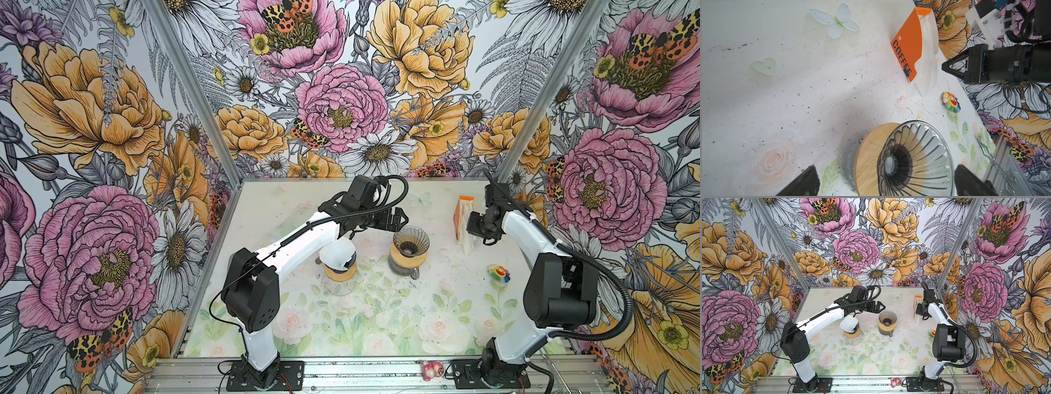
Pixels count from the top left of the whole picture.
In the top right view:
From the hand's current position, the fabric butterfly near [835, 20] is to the left.
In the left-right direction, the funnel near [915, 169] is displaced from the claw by 4.4 cm to the right.
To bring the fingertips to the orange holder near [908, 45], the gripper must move 5.8 cm to the right, 3.1 cm up and 31.3 cm forward.
